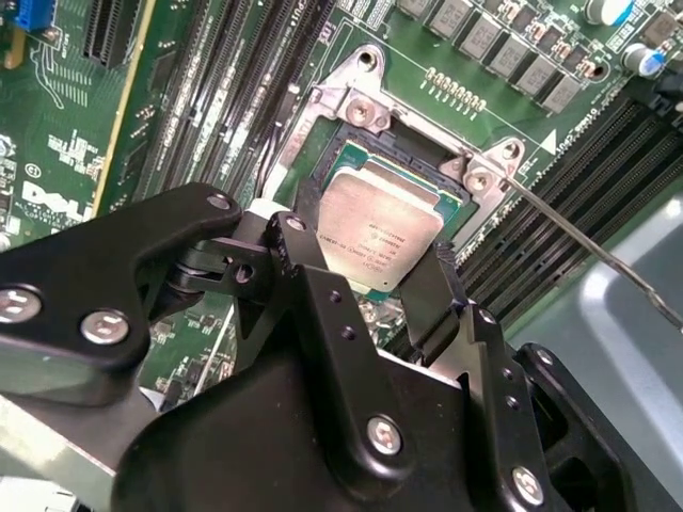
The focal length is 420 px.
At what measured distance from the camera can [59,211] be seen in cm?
15.5

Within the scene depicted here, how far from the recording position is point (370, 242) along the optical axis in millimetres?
148

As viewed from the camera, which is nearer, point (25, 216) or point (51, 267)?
point (51, 267)

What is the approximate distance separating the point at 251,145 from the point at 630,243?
0.477 feet

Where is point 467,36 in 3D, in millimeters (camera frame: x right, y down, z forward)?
(35, -59, 114)

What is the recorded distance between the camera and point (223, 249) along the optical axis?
0.332ft

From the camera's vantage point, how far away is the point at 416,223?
0.144 m

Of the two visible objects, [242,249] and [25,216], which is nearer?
[242,249]

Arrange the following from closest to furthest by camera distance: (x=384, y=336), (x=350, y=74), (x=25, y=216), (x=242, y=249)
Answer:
1. (x=242, y=249)
2. (x=350, y=74)
3. (x=25, y=216)
4. (x=384, y=336)

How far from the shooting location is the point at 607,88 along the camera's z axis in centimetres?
12.8

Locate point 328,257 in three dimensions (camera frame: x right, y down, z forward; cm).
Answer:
(-0.4, 0.1, 15.2)

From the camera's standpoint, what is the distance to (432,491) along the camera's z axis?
6.6 cm

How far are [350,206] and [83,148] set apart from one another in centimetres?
9.2

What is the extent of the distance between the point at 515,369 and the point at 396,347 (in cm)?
9.8

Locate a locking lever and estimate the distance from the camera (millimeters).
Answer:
(598, 251), 106 millimeters

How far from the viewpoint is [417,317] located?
5.59 inches

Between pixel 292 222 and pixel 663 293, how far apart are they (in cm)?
13.1

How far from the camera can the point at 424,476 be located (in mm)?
68
